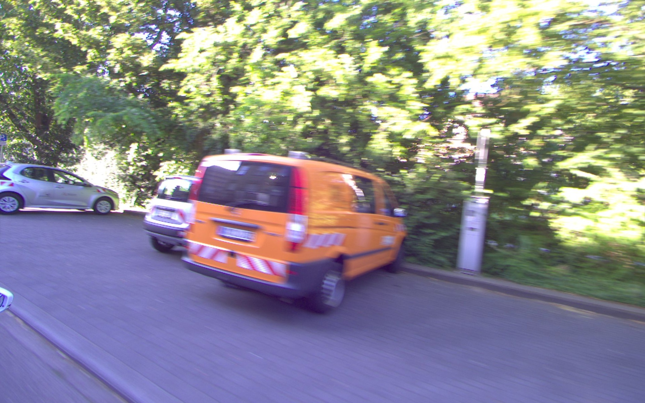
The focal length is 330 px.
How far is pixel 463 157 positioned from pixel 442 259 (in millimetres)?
4278

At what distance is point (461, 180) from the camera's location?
1004 centimetres

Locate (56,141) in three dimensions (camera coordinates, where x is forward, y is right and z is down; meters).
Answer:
(20.27, -16.33, -4.08)

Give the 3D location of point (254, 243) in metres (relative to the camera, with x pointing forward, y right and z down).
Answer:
(3.79, -0.80, 0.36)

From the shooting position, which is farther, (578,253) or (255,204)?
(578,253)

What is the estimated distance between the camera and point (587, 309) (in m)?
5.71

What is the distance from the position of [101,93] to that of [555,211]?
42.5ft

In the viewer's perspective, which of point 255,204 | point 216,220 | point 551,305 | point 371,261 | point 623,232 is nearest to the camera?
point 255,204

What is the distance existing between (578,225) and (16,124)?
26.8 m

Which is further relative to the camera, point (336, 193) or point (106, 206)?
point (106, 206)

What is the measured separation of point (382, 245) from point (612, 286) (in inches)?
187

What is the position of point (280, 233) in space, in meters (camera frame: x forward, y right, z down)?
(3.62, -0.48, 0.24)

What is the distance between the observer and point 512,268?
7.12 m

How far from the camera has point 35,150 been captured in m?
20.7

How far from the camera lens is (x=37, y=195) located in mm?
10112

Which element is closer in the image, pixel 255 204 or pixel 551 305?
pixel 255 204

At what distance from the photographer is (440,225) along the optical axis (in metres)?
8.32

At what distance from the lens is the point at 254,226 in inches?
149

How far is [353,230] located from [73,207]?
1078cm

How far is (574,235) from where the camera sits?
7.66 meters

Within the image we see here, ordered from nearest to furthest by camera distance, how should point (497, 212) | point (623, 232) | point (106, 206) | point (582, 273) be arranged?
point (623, 232), point (582, 273), point (497, 212), point (106, 206)

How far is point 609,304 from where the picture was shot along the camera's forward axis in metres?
5.94

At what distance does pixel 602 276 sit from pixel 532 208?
223 centimetres
